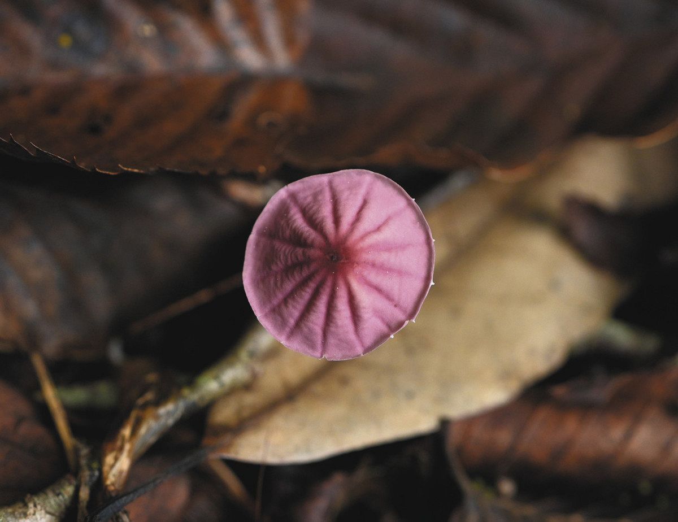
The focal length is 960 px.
How far are the small stick @ (55, 409) and the thin twig @ (183, 404) from each other?
0.012 m
How far are the mushroom cap @ (339, 264) and the surface at (496, 131) from each other?
0.035 m
How far are the surface at (31, 127) and the surface at (534, 210) from each other?
0.054 m
Estimate the distance between the camera and the mushroom cap.
0.077 m
